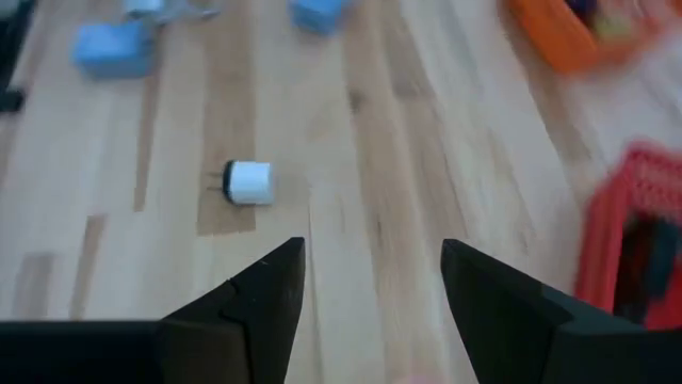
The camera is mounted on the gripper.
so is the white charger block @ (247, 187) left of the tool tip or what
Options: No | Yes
Yes
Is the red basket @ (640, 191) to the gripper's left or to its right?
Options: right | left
right
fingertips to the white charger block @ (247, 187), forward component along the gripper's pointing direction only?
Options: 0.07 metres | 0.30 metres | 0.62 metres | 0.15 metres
0.15 metres
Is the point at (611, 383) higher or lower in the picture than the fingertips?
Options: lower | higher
lower
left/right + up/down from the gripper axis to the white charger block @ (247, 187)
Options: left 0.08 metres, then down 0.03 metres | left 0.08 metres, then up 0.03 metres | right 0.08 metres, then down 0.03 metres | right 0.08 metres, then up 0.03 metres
left 0.08 metres, then down 0.03 metres
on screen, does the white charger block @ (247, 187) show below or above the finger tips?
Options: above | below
above
